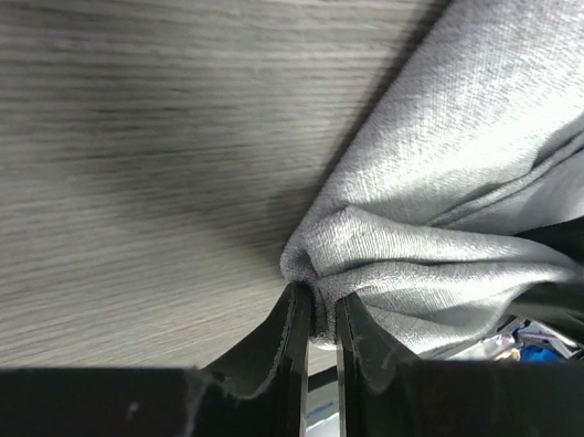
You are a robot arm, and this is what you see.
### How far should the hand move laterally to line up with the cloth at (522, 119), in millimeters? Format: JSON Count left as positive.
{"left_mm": -54}

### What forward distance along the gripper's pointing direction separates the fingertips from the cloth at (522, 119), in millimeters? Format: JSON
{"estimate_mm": 15}

